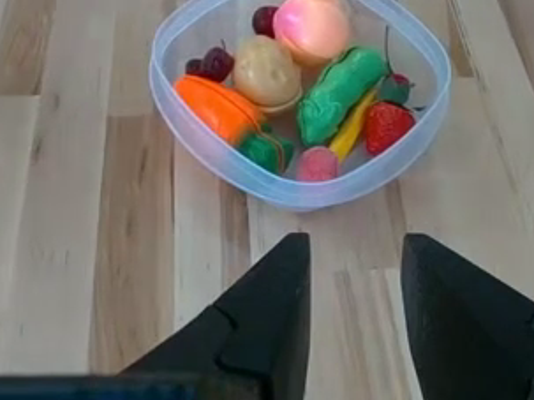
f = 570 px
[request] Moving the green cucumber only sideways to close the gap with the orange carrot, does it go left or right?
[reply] left
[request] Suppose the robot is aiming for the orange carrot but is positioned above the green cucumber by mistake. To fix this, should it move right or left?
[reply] left
